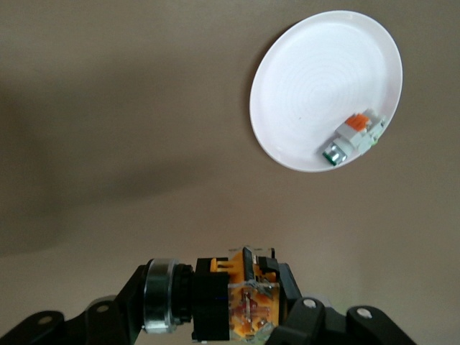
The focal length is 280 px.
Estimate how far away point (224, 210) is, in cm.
39.7
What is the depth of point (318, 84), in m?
0.331
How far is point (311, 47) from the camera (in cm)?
31.0
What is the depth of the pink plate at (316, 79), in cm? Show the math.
Physical size ~ 18.7 cm
Edges: (278, 162), (373, 20)
Apparent size = sqrt((373 - 278)**2 + (162 - 20)**2) = 171 px
Depth = focal length * physical size / apparent size = 280 * 18.7 / 171 = 30.6 cm
